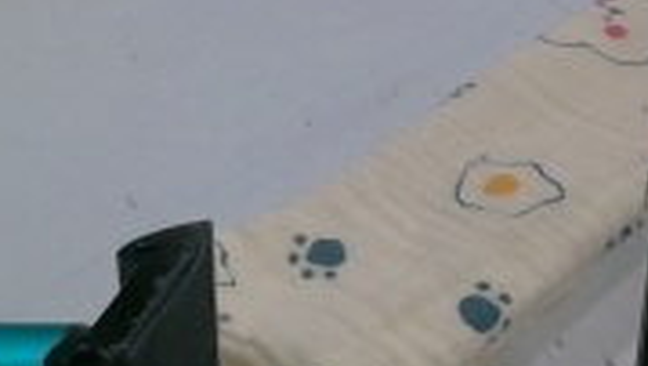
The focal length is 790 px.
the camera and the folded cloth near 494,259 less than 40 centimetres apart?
Yes.

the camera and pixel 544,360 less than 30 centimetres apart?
Yes.

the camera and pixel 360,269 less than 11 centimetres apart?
No.

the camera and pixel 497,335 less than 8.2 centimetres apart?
No.

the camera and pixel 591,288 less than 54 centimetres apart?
Yes.

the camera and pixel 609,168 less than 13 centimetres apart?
No.

